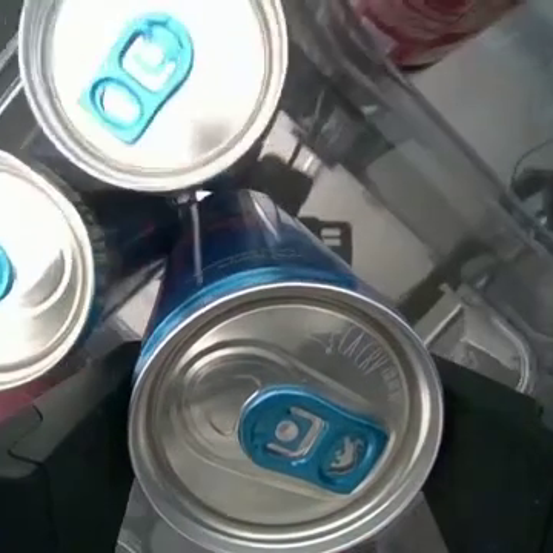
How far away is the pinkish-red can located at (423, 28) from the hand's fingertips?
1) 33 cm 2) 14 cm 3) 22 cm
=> 2) 14 cm
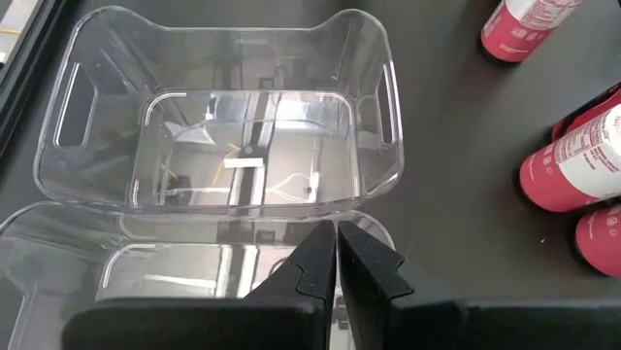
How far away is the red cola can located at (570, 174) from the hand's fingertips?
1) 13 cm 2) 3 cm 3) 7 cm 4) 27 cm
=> 4) 27 cm
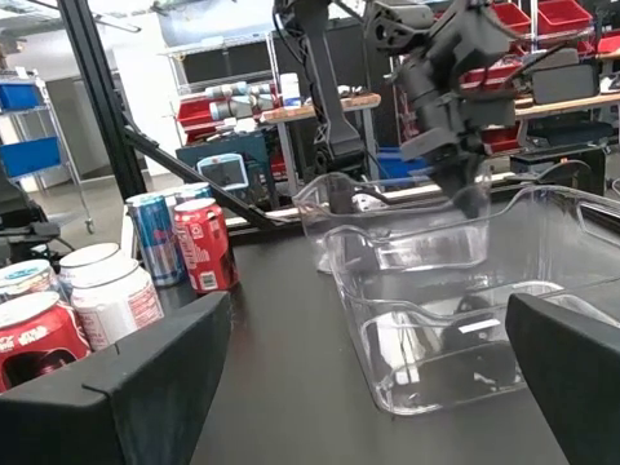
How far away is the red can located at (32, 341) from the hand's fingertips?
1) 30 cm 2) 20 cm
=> 1) 30 cm
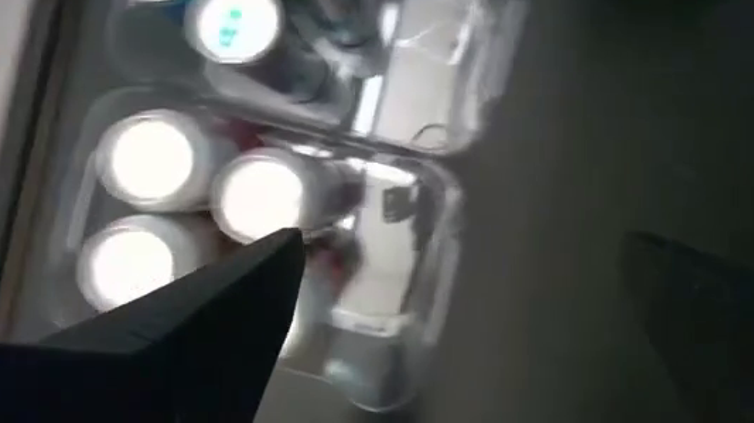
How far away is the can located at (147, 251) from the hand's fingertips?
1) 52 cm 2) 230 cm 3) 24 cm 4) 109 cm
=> 3) 24 cm
